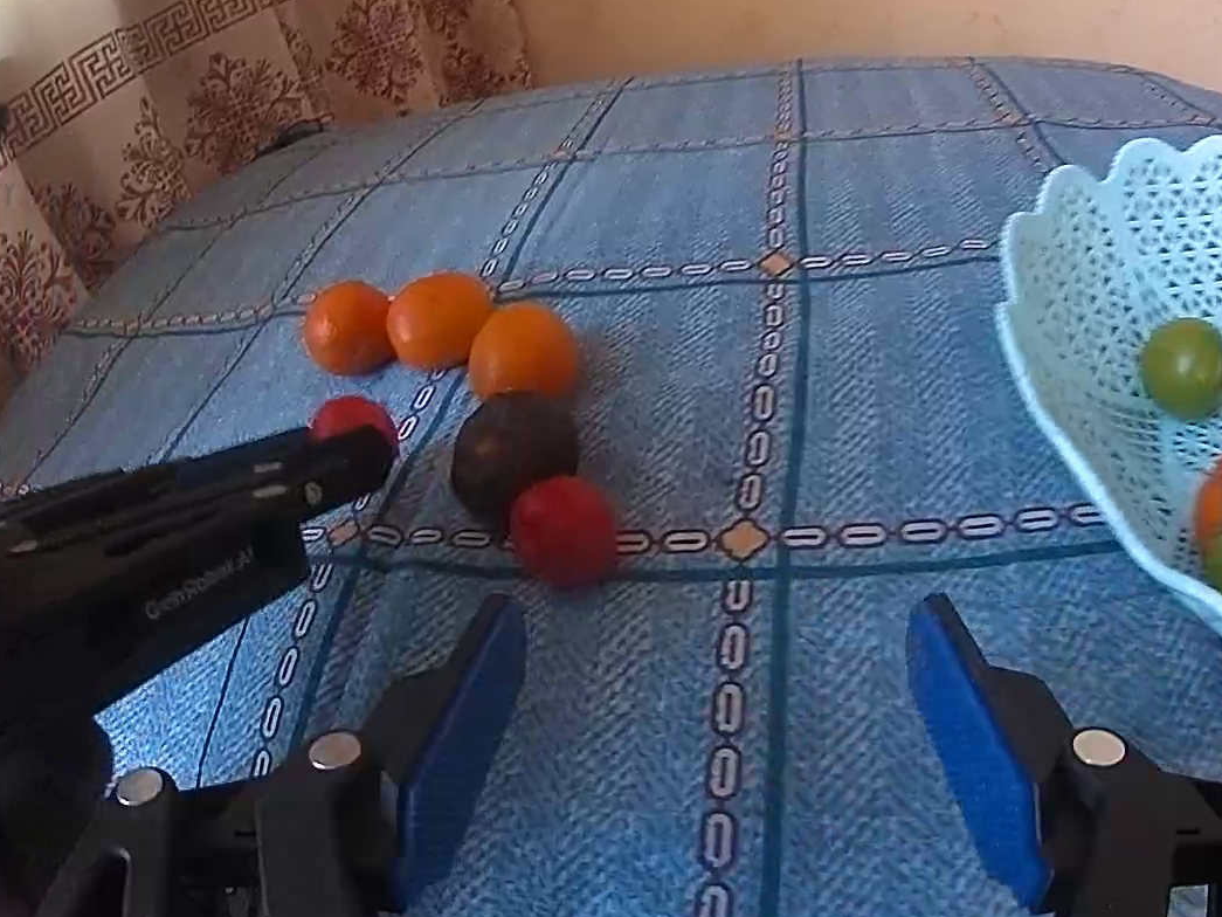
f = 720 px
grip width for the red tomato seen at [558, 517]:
2.7 cm.
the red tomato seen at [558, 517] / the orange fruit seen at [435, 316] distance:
11.3 cm.
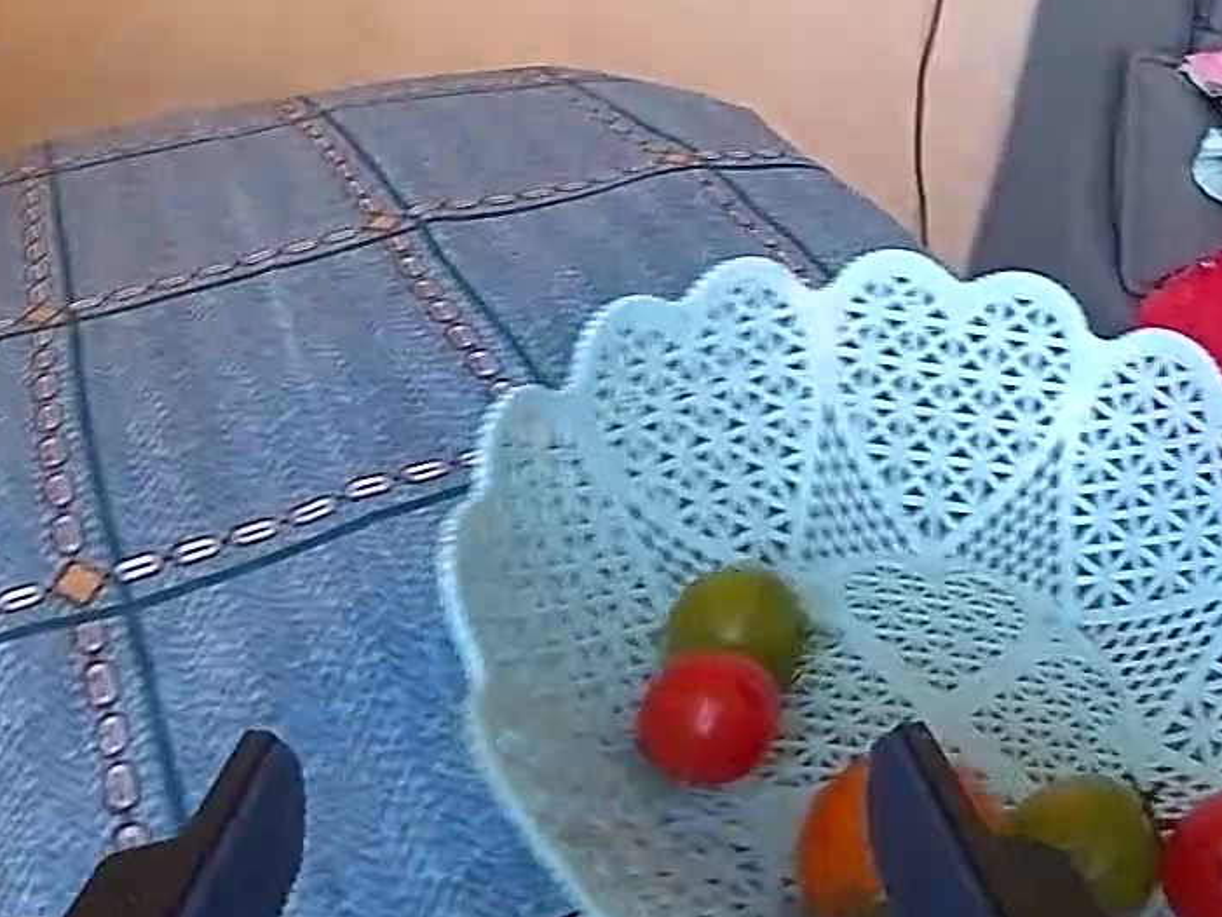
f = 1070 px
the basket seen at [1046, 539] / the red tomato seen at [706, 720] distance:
11.9 cm.
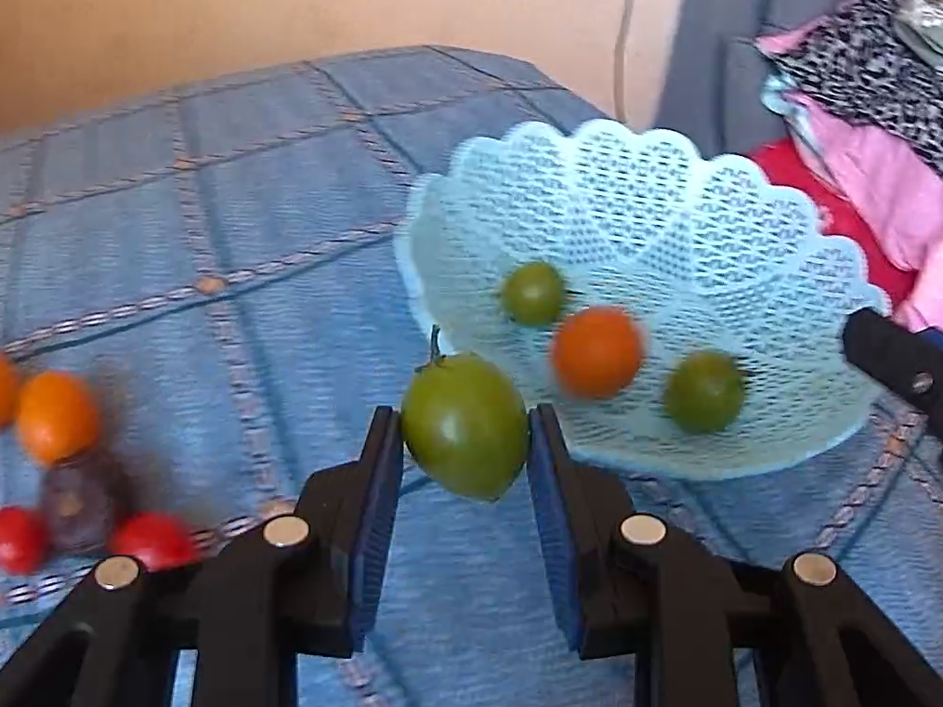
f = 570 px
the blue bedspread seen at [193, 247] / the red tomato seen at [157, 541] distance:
17.3 cm.
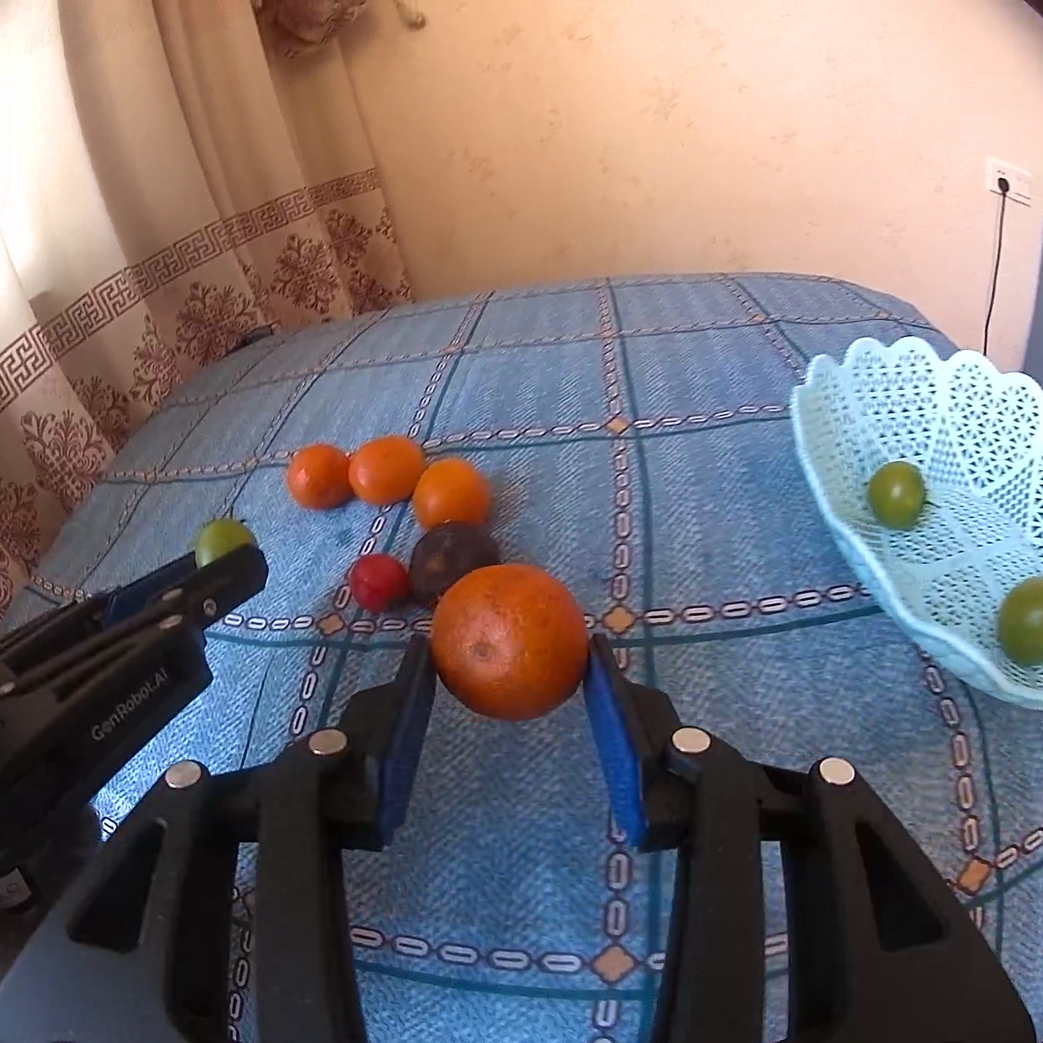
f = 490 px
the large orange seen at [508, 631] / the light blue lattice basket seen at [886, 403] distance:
23.1 cm.
